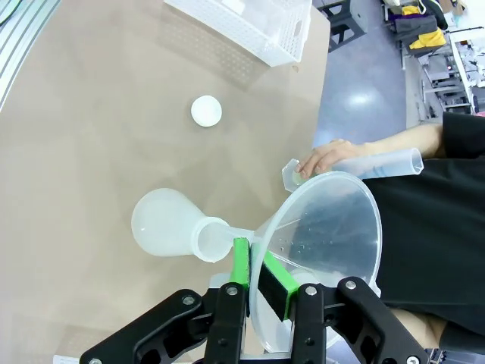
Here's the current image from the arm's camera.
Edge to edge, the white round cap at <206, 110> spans 0.05 m.
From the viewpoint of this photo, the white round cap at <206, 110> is 0.45 m away.
